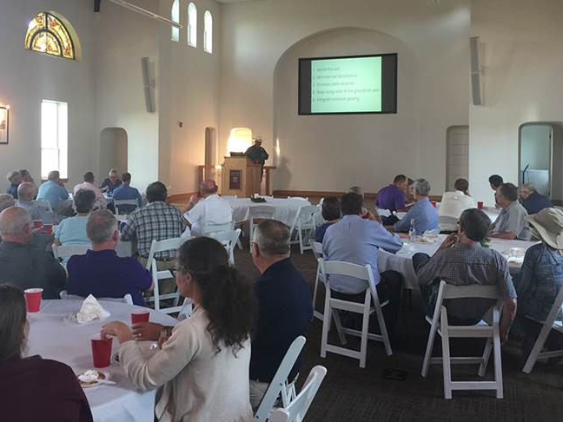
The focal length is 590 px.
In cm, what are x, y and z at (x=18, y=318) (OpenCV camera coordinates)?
(-67, 27, 148)

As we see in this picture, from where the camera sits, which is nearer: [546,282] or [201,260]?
[201,260]

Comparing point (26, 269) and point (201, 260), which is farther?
point (26, 269)

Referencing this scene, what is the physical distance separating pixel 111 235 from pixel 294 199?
22.5 ft

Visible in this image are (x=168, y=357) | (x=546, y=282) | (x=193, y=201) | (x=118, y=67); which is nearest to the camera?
(x=168, y=357)

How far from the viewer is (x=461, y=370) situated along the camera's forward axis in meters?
4.17

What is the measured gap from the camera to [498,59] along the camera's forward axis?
1144 cm

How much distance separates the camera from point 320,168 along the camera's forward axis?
15.7 m

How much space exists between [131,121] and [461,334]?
436 inches

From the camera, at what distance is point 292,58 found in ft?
51.1

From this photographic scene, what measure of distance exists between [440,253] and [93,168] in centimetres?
1112

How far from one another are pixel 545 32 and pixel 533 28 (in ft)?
0.78

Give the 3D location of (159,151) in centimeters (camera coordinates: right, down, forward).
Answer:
(-277, -135, 1335)

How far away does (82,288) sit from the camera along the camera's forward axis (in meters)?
3.13

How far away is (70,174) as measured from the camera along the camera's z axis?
42.2 ft

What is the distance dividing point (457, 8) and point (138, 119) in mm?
7768

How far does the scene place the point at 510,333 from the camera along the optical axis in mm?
4473

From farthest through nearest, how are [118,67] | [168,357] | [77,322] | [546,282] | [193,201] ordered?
1. [118,67]
2. [193,201]
3. [546,282]
4. [77,322]
5. [168,357]

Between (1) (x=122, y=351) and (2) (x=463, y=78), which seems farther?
(2) (x=463, y=78)

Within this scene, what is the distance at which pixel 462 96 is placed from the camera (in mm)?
13847

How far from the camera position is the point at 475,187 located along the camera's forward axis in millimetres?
11763

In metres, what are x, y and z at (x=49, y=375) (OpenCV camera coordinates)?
(-0.59, 0.42, 1.49)

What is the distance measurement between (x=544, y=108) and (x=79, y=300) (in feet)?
34.5
